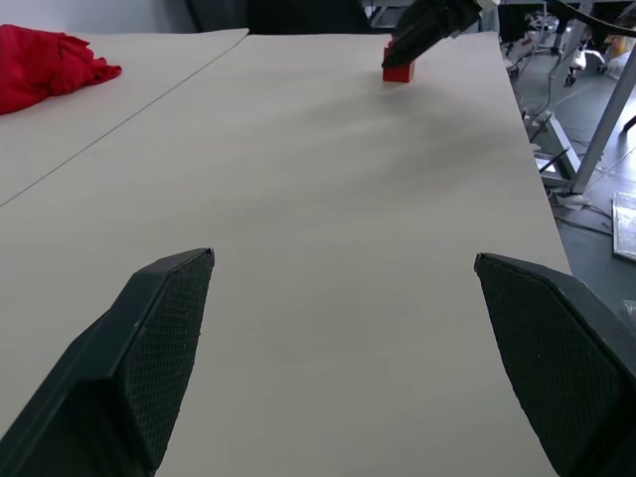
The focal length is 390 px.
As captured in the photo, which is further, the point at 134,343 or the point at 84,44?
the point at 84,44

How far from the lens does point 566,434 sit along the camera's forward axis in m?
0.067

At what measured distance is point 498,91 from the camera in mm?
423

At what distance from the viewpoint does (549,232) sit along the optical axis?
9.64 inches

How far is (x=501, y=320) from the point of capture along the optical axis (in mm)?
89

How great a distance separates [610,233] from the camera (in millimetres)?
1284

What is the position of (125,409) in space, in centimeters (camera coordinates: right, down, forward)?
(-2.9, 2.6, 5.9)

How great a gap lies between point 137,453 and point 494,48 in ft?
2.087

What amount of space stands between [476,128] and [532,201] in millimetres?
121

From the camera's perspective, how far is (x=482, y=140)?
13.55 inches

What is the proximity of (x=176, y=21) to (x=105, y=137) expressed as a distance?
697 millimetres

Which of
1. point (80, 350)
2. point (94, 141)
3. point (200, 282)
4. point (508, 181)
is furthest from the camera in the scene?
point (94, 141)

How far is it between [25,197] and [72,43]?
1.042 ft

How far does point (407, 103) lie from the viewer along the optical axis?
420 mm

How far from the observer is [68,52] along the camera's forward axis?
523 mm

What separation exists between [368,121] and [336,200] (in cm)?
14.3

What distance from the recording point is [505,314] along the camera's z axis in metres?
0.087

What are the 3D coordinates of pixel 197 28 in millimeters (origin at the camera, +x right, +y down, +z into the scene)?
(-316, -556, 1019)

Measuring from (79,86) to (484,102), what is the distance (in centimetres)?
54.9

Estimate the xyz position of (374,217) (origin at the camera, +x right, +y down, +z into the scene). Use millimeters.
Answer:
(38, -16, 268)

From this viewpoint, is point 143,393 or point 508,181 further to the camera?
point 508,181

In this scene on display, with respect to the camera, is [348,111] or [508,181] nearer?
[508,181]

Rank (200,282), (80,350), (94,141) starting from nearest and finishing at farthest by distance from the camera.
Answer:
1. (80,350)
2. (200,282)
3. (94,141)
